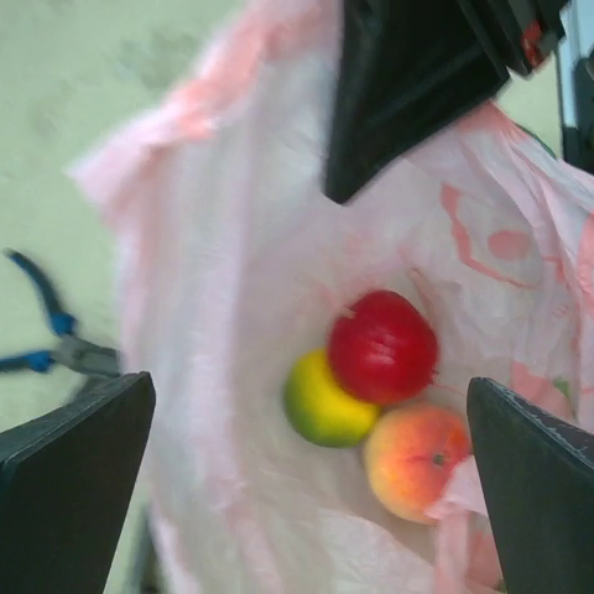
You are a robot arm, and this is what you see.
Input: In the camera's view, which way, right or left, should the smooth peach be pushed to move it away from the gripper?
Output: right
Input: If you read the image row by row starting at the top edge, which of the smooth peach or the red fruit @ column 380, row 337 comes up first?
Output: the red fruit
